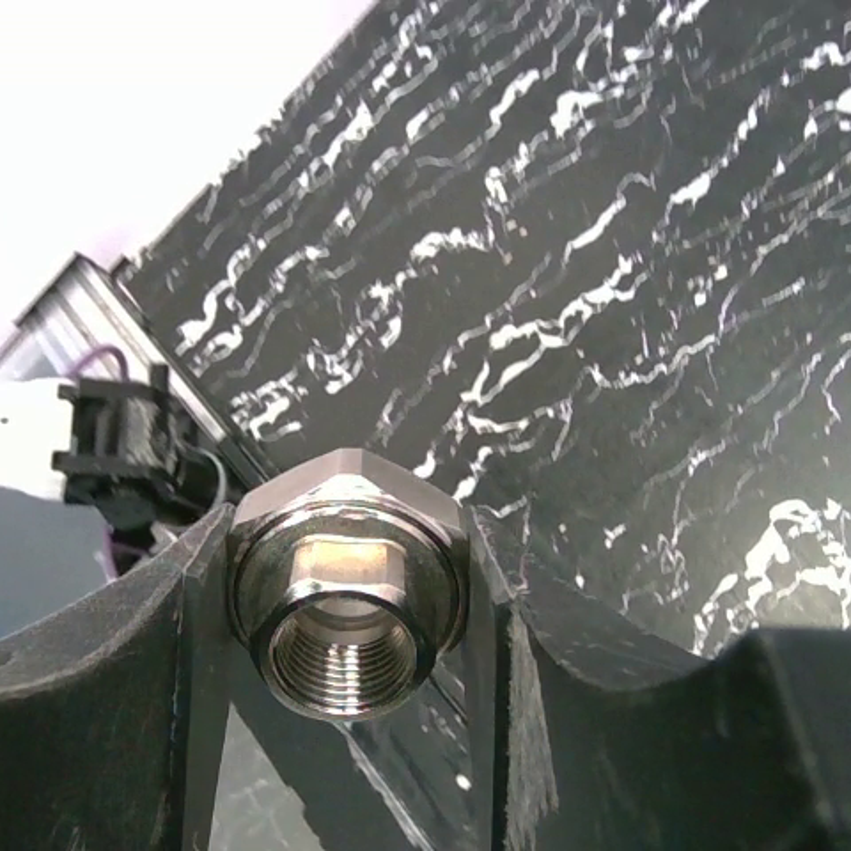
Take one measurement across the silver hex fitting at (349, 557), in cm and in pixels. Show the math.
Actual size ≈ 4.4 cm
Opposite edges: (349, 449), (349, 720)
Apparent size = 720 - 449 = 271 px
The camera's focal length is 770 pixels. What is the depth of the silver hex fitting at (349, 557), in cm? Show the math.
Distance = focal length · actual size / apparent size = 770 · 4.4 / 271 = 12.5 cm
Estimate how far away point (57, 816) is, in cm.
6.3
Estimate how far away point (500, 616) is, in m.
0.093
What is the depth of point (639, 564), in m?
0.452
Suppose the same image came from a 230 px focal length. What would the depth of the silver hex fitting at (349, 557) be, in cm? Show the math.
Distance = focal length · actual size / apparent size = 230 · 4.4 / 271 = 3.7 cm
